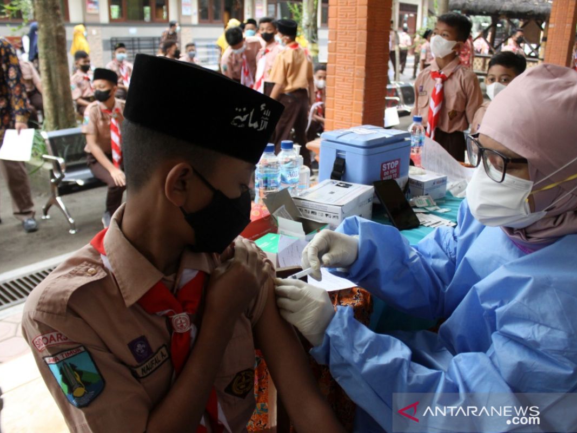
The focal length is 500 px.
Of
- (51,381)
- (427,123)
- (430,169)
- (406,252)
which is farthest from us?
(427,123)

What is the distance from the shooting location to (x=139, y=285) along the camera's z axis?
118 centimetres

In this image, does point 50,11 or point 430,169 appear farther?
point 50,11

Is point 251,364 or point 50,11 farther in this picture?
point 50,11

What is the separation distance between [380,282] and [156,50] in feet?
57.3

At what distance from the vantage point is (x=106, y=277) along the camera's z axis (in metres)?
1.17

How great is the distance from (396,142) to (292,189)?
632mm

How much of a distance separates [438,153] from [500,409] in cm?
219

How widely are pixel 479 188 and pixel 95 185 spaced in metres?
5.61

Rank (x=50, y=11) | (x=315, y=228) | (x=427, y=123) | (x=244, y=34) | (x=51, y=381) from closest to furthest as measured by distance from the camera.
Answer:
(x=51, y=381), (x=315, y=228), (x=427, y=123), (x=50, y=11), (x=244, y=34)

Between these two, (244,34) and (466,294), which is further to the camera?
(244,34)

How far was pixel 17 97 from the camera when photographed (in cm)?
445

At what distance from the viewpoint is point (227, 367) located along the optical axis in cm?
137

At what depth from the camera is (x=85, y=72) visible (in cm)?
787

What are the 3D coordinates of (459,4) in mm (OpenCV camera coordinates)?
(5537, -6836, 16094)

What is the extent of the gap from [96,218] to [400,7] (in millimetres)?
25528

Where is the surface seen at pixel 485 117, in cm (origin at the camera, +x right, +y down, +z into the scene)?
(58, -29, 146)

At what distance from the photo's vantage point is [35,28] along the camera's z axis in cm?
948

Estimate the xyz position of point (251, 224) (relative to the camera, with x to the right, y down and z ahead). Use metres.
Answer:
(-0.15, 0.03, 2.08)

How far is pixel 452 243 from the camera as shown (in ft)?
5.98

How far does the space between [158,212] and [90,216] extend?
4429mm

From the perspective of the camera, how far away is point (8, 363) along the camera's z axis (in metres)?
2.82

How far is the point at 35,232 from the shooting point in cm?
478
